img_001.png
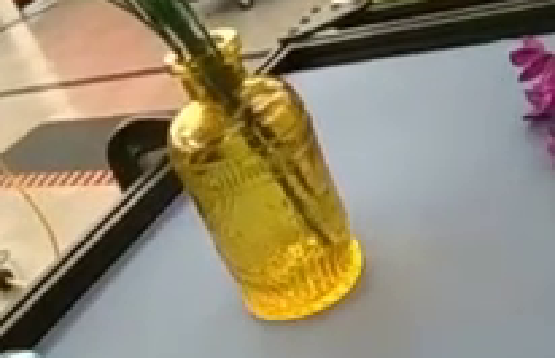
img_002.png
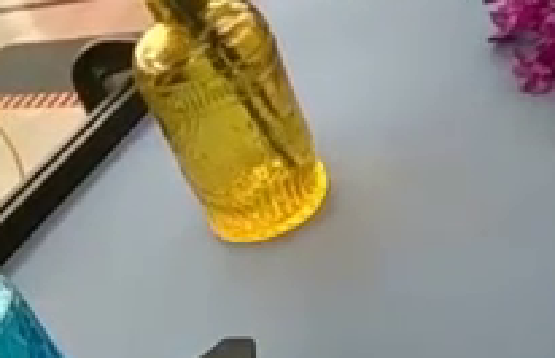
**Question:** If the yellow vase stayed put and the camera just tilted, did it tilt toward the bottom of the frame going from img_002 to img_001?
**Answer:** No.

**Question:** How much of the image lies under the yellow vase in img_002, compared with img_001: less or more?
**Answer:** More.

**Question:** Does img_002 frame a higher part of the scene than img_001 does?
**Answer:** No.

